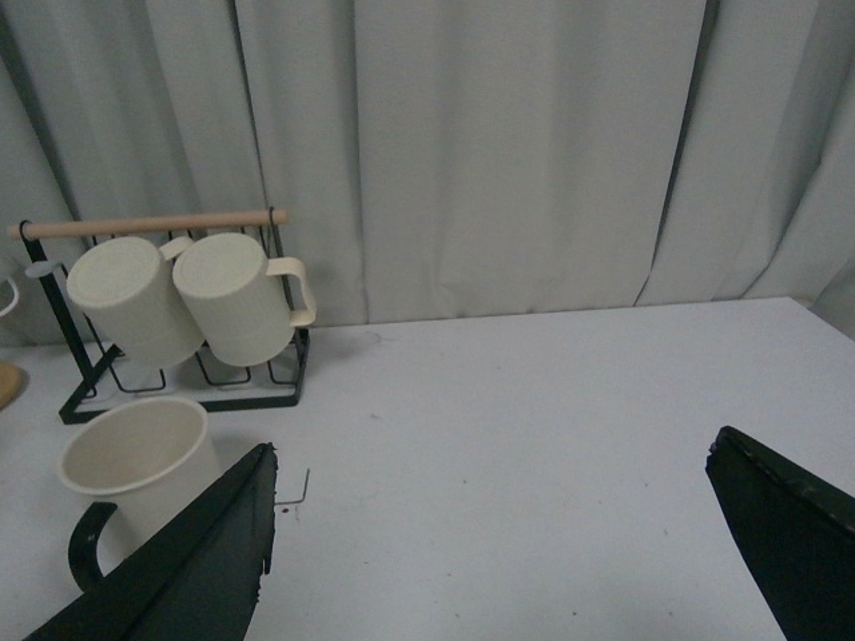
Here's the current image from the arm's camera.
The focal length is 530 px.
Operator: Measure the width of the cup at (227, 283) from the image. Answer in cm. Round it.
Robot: approximately 10 cm
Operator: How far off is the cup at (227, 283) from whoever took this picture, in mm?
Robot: approximately 421 mm
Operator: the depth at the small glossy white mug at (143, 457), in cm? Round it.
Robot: approximately 41 cm
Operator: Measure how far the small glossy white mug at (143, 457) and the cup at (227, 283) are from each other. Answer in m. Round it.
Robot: approximately 0.15 m
